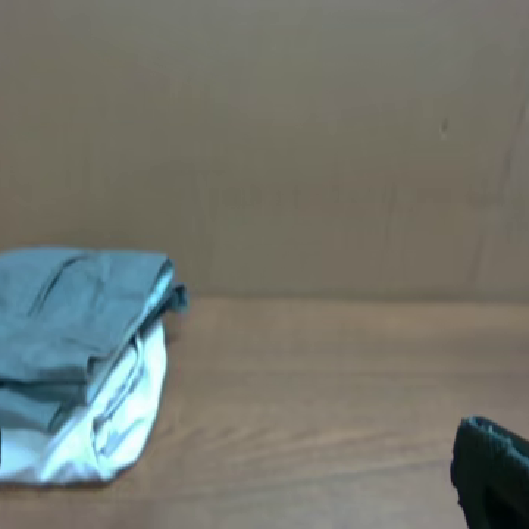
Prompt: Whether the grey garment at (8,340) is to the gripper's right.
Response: no

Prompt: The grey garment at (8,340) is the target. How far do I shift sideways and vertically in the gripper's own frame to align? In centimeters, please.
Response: 19.3 cm left, 16.8 cm down.

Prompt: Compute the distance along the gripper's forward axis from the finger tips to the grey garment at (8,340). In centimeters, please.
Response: 27.1 cm forward.

